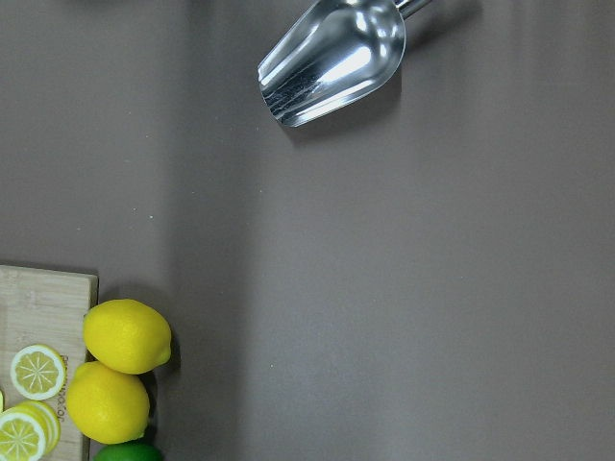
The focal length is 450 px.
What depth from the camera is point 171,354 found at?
47.3cm

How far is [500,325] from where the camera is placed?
1.445 ft

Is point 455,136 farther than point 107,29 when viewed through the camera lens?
No

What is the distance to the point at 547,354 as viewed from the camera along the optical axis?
0.437 meters

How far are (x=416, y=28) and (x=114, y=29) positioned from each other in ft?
1.015

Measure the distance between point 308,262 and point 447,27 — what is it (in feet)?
0.878

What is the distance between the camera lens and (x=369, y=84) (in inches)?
16.21

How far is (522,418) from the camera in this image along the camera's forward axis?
442mm

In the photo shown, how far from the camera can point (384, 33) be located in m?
0.394

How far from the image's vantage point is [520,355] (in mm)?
440

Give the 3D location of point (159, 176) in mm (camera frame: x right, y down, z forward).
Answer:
(-156, -57, 467)

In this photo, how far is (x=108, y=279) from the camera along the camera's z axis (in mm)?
476

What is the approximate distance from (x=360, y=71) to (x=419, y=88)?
0.226 feet

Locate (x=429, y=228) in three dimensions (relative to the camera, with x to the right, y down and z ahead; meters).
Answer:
(0.118, -0.003, 0.443)

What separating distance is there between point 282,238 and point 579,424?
1.139 feet

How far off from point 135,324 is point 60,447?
18.1 cm

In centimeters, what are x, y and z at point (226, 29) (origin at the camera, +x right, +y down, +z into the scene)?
(-8.5, -20.5, 45.4)

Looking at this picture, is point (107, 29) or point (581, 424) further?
point (107, 29)

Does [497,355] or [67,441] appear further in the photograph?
[67,441]

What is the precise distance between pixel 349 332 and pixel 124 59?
0.367 m

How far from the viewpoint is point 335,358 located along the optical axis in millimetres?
457
